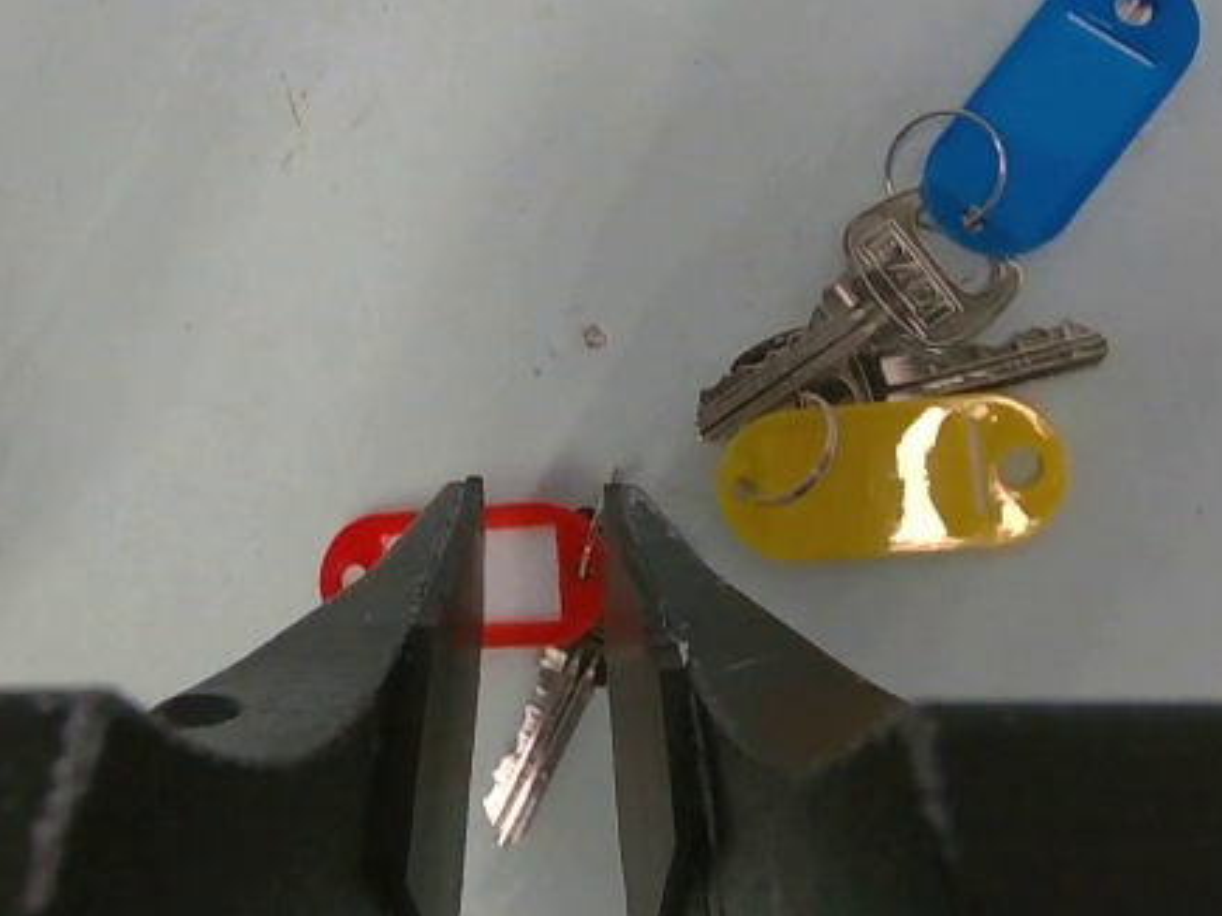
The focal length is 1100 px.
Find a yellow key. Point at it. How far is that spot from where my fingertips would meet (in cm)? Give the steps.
Where the fingertips would meet: pixel (539, 512), depth: about 14.9 cm
Yellow key: pixel (889, 479), depth: about 15.4 cm
Ahead = object depth - fingertip depth = 15.4 - 14.9 = 0.5 cm
Right of the fingertips: about 4.9 cm
Down from the fingertips: about -0.4 cm
Straight-line distance = sqrt(ahead^2 + right^2 + down^2) = sqrt(0.5^2 + 4.9^2 + (-0.4)^2) = 4.9 cm
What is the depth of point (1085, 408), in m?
0.155
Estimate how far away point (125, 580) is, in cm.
19.1
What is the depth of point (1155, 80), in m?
0.154
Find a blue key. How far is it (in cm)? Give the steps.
Location: (1077, 99)
Opposite edges: (1000, 56), (1121, 151)
Apparent span = sqrt((1121 - 1000)^2 + (151 - 56)^2) = 154 px
True span: about 2.2 cm
Distance = focal length * true span / apparent span = 1100 * 2.2 / 154 = 15.7 cm
